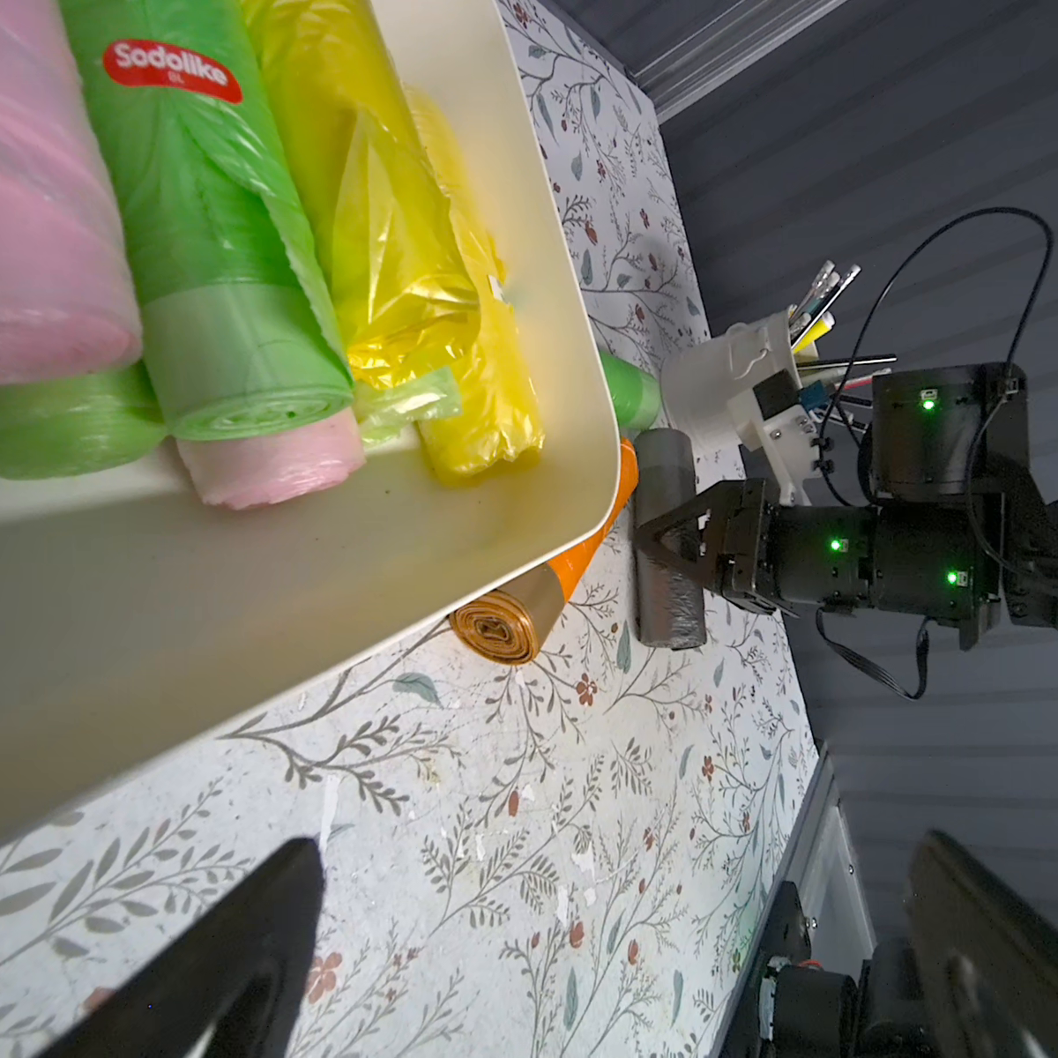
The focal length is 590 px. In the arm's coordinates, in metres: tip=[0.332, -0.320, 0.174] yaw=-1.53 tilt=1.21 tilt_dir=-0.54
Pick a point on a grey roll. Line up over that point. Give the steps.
Grey roll: at (667, 597)
Where the gripper would land: (177, 844)
Offset right in the picture ≈ 0.252 m
Offset up in the picture ≈ 0.134 m
Picture right, in the arm's axes = (cos(yaw), sin(yaw)) = (cos(-1.53), sin(-1.53)) = (0.041, -0.999)
Picture up, in the arm's axes = (-sin(yaw), cos(yaw)) = (0.999, 0.041)
Move = offset right × picture right + offset up × picture up = 0.252 × (0.041, -0.999) + 0.134 × (0.999, 0.041) = (0.144, -0.246) m
New position = tip + move = (0.332, -0.320) + (0.144, -0.246) = (0.476, -0.566) m
Length of the move = √(0.144² + (-0.246)²) = 0.285 m
Lined up before moving (within 0.02 m)? 0.285 ≥ 0.02, so no
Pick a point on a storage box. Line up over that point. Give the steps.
Storage box: at (85, 614)
Where the gripper would land: (177, 844)
Offset right in the picture ≈ -0.041 m
Offset up in the picture ≈ 0.055 m
Picture right, in the arm's axes = (cos(yaw), sin(yaw)) = (cos(-1.53), sin(-1.53)) = (0.041, -0.999)
Picture up, in the arm's axes = (-sin(yaw), cos(yaw)) = (0.999, 0.041)
Move = offset right × picture right + offset up × picture up = -0.041 × (0.041, -0.999) + 0.055 × (0.999, 0.041) = (0.053, 0.043) m
New position = tip + move = (0.332, -0.320) + (0.053, 0.043) = (0.385, -0.277) m
Length of the move = √(0.053² + 0.043²) = 0.068 m
Lined up before moving (within 0.02 m)? 0.068 ≥ 0.02, so no
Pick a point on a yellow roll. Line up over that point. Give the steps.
Yellow roll: at (491, 435)
Where the gripper would land: (177, 844)
Offset right in the picture ≈ 0.062 m
Offset up in the picture ≈ 0.149 m
Picture right, in the arm's axes = (cos(yaw), sin(yaw)) = (cos(-1.53), sin(-1.53)) = (0.041, -0.999)
Picture up, in the arm's axes = (-sin(yaw), cos(yaw)) = (0.999, 0.041)
Move = offset right × picture right + offset up × picture up = 0.062 × (0.041, -0.999) + 0.149 × (0.999, 0.041) = (0.151, -0.056) m
New position = tip + move = (0.332, -0.320) + (0.151, -0.056) = (0.483, -0.376) m
Length of the move = √(0.151² + (-0.056)²) = 0.161 m
Lined up before moving (within 0.02 m)? 0.161 ≥ 0.02, so no
